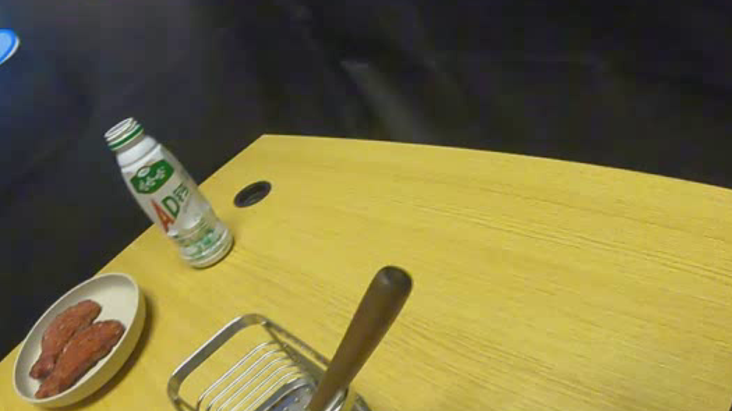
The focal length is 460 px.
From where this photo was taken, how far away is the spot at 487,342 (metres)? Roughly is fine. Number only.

0.28

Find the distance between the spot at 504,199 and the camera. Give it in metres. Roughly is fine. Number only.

0.40

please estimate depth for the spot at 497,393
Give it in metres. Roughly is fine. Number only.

0.25

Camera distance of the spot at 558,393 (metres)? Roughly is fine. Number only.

0.23

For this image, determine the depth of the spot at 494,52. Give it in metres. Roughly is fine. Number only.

0.67

